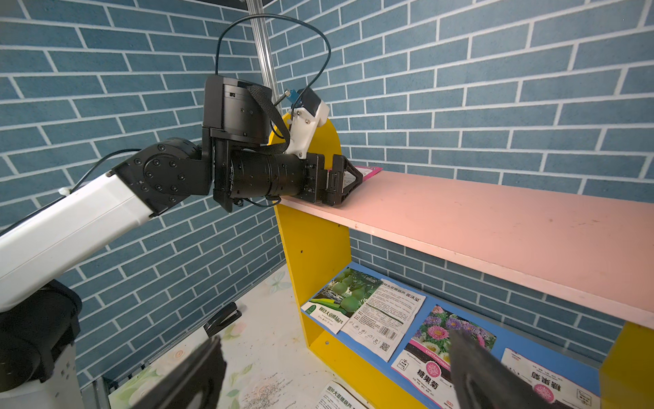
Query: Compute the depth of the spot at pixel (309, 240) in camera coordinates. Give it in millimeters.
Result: 520 millimeters
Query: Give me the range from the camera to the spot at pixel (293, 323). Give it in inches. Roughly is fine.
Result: 27 inches
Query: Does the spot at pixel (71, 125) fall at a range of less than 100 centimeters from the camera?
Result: yes
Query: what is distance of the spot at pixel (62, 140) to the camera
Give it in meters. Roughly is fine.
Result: 0.48 meters
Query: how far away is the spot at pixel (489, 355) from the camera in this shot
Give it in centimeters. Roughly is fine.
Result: 7 centimeters
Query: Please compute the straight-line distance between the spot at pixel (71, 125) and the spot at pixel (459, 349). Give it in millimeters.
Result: 757 millimeters
